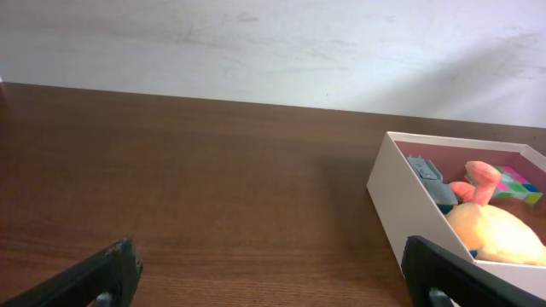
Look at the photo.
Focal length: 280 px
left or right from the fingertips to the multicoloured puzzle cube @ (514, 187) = right
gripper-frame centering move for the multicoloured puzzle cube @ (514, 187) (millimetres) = right by 297 / down by 113
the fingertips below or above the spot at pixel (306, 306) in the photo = above
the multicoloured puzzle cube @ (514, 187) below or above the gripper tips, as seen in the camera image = above
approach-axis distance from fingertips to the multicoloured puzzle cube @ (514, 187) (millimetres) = 216
